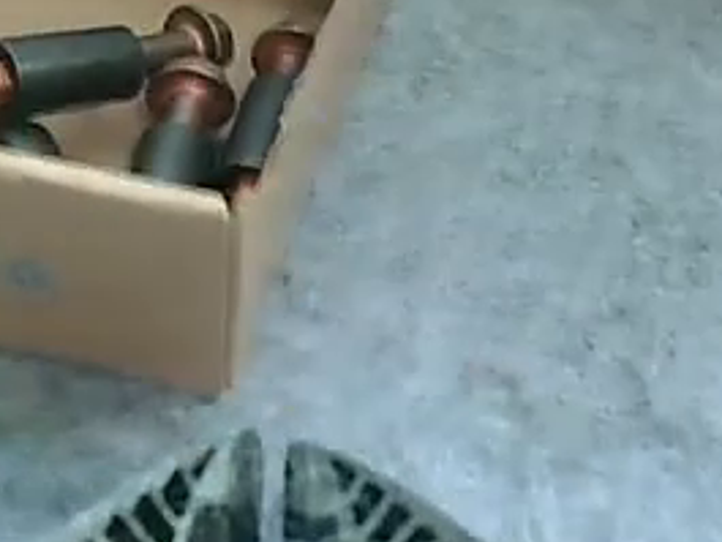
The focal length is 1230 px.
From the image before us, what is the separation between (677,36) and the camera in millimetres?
341

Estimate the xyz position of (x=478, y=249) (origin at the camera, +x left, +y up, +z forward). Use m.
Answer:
(-0.026, 0.005, 0.277)

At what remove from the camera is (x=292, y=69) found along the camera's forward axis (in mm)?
290

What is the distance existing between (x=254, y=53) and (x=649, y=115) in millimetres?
103

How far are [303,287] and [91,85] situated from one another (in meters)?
0.067

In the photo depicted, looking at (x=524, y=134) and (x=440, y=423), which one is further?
(x=524, y=134)

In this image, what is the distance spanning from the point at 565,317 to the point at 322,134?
6.8cm

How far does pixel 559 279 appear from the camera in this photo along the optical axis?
0.273m

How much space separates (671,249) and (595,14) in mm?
92

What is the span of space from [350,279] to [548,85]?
90 mm

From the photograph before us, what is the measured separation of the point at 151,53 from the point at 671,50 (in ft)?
0.473

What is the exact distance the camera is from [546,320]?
264 mm

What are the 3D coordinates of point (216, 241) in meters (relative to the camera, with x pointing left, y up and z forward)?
(0.025, 0.005, 0.209)

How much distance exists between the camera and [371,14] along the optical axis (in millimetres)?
308

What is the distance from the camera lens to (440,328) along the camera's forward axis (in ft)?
0.853

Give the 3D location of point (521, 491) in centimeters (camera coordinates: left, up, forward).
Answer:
(-3.0, -4.2, 23.3)

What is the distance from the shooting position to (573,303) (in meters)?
0.268

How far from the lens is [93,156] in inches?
11.10

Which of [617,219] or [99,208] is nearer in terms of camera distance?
[99,208]

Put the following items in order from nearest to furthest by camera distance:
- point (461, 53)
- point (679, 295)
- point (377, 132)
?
point (679, 295), point (377, 132), point (461, 53)

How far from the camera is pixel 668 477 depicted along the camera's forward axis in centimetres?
23.8

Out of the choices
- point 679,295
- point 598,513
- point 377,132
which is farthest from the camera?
point 377,132

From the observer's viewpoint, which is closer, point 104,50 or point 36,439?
point 36,439
